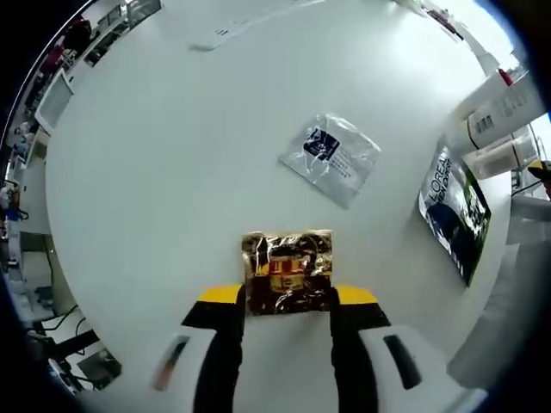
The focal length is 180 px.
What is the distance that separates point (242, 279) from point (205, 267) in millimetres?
30

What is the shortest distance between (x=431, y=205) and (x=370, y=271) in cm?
8.4

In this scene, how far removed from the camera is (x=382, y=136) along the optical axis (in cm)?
13.2

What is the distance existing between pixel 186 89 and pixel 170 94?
0.074 ft

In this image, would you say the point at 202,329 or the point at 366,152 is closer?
the point at 202,329

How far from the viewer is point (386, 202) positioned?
0.127m

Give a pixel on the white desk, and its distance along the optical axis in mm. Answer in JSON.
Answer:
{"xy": [172, 171], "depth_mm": 135}

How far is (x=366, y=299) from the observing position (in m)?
0.078

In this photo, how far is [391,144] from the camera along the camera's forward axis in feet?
0.432

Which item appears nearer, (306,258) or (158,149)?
(306,258)

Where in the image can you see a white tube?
(495, 115)

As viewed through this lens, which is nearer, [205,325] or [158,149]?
[205,325]

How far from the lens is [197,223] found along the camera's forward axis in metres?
0.129

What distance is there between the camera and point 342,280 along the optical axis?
0.399 feet

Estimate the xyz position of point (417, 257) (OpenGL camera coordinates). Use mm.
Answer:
(122, -45, -120)

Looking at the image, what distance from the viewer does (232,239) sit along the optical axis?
12.7cm

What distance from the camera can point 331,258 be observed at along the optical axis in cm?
11.7

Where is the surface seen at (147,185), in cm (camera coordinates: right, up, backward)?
(-12.0, 1.9, -13.5)

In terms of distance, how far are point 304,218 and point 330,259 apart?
3.4 cm

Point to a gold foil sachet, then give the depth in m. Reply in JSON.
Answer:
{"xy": [287, 271], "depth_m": 0.111}

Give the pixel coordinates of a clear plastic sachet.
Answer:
(331, 159)
